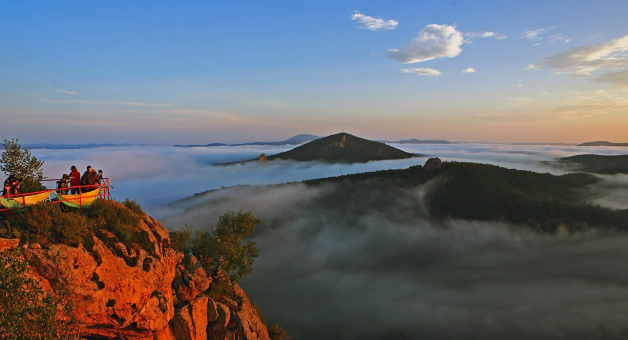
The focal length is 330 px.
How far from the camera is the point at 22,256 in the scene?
16.4 m

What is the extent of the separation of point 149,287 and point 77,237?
560 centimetres

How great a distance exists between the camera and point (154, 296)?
22.6 m

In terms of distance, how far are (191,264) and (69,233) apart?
1306cm

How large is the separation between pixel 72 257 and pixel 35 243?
185 cm

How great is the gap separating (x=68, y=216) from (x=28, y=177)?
30.8 ft

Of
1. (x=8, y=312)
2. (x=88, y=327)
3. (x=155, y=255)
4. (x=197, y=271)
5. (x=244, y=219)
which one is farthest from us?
(x=244, y=219)

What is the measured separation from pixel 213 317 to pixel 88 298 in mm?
12858

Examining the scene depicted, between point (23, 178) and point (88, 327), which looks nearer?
point (88, 327)

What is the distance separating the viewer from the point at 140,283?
2122 cm

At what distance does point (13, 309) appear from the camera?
43.1 ft

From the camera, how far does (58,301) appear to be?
1560cm

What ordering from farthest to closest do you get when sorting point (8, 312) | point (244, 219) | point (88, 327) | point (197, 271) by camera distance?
point (244, 219), point (197, 271), point (88, 327), point (8, 312)

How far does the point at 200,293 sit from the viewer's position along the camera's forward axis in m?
29.6

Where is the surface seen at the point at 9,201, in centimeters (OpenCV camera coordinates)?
(-1773, 185, 1912)

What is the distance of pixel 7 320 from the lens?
12.9 meters

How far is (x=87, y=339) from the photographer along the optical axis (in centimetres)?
2000

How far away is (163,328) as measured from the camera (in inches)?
915

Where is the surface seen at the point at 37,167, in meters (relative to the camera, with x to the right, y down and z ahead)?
(-21.31, -0.18, 25.30)

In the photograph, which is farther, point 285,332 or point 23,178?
point 285,332

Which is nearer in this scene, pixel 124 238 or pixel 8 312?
pixel 8 312

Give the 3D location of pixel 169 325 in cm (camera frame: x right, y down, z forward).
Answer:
(-1091, 1174, 2475)

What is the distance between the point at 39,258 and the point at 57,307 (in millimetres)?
3198
